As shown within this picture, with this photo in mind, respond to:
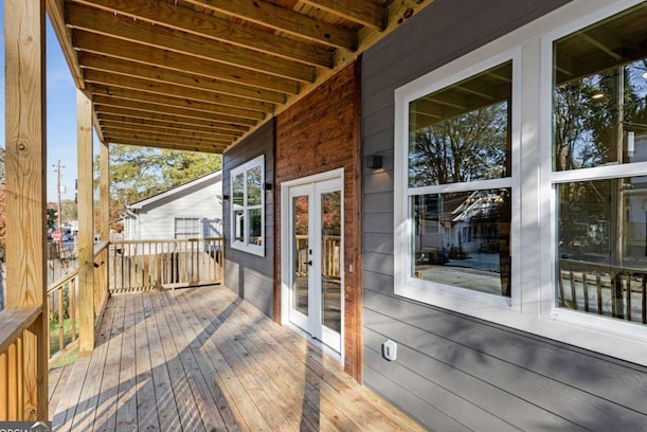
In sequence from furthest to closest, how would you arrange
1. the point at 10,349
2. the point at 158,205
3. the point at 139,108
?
the point at 158,205, the point at 139,108, the point at 10,349

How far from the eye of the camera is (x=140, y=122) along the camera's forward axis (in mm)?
5408

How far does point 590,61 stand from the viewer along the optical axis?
1552 millimetres

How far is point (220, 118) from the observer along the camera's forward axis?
525cm

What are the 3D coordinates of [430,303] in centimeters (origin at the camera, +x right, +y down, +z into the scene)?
(74, 60, 228)

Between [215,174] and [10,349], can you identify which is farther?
[215,174]

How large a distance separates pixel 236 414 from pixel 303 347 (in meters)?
1.37

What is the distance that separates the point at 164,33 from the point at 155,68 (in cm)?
80

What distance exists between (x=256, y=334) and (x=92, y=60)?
3.54 meters

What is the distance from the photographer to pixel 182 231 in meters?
13.4

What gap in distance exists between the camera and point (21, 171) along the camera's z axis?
1603 millimetres

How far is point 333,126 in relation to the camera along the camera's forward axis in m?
3.46

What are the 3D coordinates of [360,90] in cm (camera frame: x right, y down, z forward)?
(34, -116, 305)

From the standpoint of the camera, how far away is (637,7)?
1.39m

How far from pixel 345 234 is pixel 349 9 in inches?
75.4

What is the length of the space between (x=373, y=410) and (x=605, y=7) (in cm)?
279

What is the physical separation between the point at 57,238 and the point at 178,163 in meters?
7.23

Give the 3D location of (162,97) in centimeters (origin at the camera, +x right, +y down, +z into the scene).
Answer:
(-213, -156, 437)

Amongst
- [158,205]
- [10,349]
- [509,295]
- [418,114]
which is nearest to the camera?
[10,349]

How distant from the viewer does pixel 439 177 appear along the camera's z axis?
2.30 metres

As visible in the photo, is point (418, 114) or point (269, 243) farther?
point (269, 243)

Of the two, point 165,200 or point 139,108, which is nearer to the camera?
point 139,108

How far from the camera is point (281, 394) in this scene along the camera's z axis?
2.78 metres
